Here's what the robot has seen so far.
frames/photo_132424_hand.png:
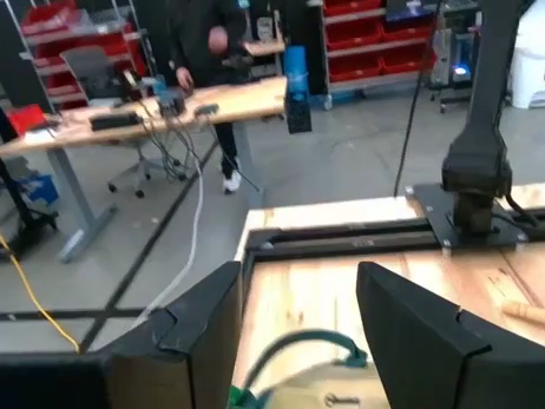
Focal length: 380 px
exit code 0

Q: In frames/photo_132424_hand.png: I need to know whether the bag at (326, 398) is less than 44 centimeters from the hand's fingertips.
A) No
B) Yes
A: B) Yes
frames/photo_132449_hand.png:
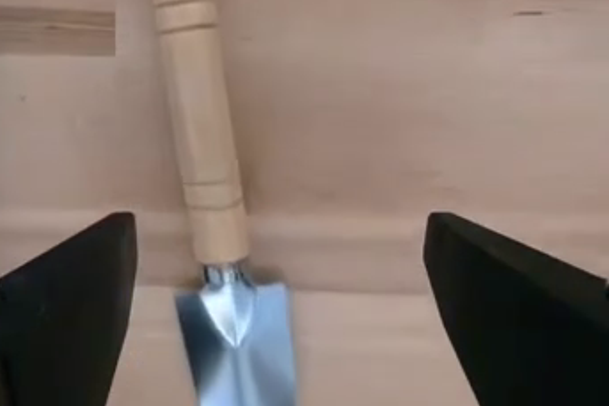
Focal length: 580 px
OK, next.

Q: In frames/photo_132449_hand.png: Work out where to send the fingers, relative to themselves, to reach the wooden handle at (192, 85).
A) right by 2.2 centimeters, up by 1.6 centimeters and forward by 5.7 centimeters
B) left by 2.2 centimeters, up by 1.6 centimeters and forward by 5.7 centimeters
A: B) left by 2.2 centimeters, up by 1.6 centimeters and forward by 5.7 centimeters
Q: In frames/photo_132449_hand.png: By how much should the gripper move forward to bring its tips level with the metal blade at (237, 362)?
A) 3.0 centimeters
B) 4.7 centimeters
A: B) 4.7 centimeters
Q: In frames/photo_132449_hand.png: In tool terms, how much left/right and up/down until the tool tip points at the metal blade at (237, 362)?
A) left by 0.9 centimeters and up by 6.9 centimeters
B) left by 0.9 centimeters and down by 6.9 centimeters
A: B) left by 0.9 centimeters and down by 6.9 centimeters
